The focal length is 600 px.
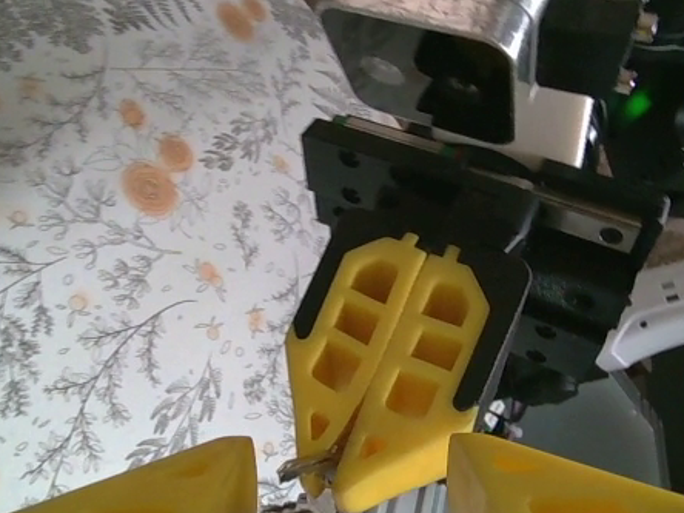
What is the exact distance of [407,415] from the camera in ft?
0.488

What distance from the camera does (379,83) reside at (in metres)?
0.136

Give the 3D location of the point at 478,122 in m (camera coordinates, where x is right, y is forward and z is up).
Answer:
(0.031, 0.137, 0.031)

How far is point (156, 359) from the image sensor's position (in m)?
0.350

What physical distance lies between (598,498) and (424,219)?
0.318ft

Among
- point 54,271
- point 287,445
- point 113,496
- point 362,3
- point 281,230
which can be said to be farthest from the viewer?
point 281,230

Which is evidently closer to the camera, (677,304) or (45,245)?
(45,245)

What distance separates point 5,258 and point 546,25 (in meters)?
0.290

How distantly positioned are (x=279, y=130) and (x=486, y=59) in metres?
0.421

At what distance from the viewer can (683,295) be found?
421 millimetres

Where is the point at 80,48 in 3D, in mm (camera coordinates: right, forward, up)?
(-172, 390, 137)

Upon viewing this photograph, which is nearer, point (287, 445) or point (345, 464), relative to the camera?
point (345, 464)

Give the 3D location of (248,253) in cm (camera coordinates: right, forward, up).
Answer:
(-6.8, 43.7, 0.2)

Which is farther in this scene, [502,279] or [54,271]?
[54,271]

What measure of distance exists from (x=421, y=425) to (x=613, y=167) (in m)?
0.160

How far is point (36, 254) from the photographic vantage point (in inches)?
12.54

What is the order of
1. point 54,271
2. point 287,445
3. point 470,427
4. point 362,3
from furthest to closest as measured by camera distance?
point 287,445 > point 54,271 > point 470,427 > point 362,3

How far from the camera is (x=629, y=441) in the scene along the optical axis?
2.783 feet

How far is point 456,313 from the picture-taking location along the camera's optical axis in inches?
5.97

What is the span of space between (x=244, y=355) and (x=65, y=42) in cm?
23.4

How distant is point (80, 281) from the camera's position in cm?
33.2

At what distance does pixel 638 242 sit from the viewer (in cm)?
15.7

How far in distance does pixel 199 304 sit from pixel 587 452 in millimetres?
561
